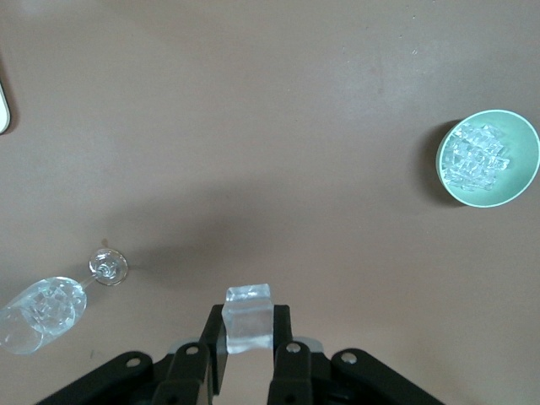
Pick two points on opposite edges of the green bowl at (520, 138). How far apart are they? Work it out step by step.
Actual span ≈ 13.6 cm
Edges: (488, 110), (488, 207)
Apparent span = 207 - 110 = 97 px
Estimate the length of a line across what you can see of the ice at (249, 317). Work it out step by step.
Actual span ≈ 2.2 cm
Edges: (223, 321), (273, 314)
Apparent span = √((273 - 223)² + (321 - 314)²) = 50 px
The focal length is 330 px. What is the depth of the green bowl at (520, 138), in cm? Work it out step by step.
Depth = focal length × actual span / apparent span = 330 × 13.6 / 97 = 46.3 cm
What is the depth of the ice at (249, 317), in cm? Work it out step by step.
Depth = focal length × actual span / apparent span = 330 × 2.2 / 50 = 14.5 cm
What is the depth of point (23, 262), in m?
0.585
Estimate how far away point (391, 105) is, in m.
0.491
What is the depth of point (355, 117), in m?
0.497
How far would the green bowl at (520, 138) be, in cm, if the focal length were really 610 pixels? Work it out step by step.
Depth = focal length × actual span / apparent span = 610 × 13.6 / 97 = 85.5 cm
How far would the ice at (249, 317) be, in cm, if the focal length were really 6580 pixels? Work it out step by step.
Depth = focal length × actual span / apparent span = 6580 × 2.2 / 50 = 289.5 cm
